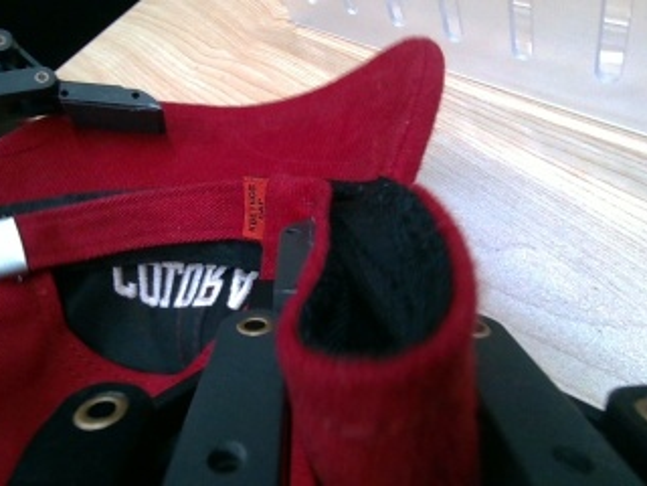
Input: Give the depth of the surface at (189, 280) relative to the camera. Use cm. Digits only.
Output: 18.0
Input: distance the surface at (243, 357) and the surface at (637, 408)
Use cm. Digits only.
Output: 5.5
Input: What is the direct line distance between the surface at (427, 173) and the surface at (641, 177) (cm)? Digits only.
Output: 9.2
